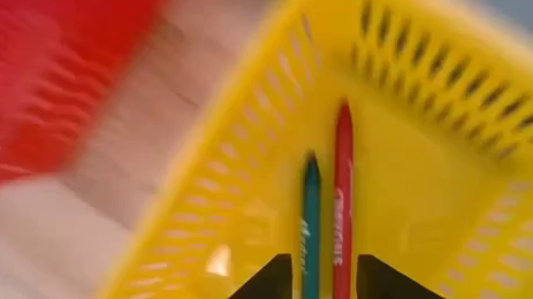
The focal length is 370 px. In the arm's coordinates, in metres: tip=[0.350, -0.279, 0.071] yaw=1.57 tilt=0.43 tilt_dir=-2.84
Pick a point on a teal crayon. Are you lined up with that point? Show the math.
Teal crayon: at (312, 178)
Where the gripper would land: (334, 253)
Error right in the image: about -0.009 m
Error up in the image: about 0.032 m
Image right, in the arm's axes = (cos(yaw), sin(yaw)) = (cos(1.57), sin(1.57)) = (0.001, 1.000)
Image up, in the arm's axes = (-sin(yaw), cos(yaw)) = (-1.000, 0.001)
Move = error right * image right + error up * image up = -0.009 * (0.001, 1.000) + 0.032 * (-1.000, 0.001) = (-0.032, -0.009) m
Goal = tip + move = (0.350, -0.279) + (-0.032, -0.009) = (0.318, -0.288) m
Distance to move = sqrt((-0.032)^2 + (-0.009)^2) = 0.033 m
Lined up (within 0.02 m)? 0.033 >= 0.02, so no
